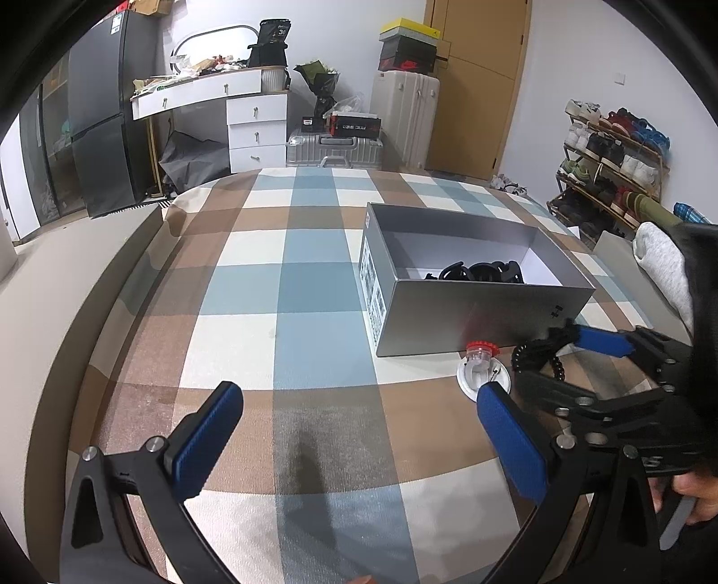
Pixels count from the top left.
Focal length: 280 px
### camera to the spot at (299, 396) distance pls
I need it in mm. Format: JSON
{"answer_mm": 153}

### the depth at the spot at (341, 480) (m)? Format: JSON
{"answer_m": 0.12}

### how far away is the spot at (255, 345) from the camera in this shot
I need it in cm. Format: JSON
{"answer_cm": 17}

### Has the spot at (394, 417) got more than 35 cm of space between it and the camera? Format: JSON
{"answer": false}

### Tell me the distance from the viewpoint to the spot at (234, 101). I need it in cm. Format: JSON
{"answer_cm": 105}

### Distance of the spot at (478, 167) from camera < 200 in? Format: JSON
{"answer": true}

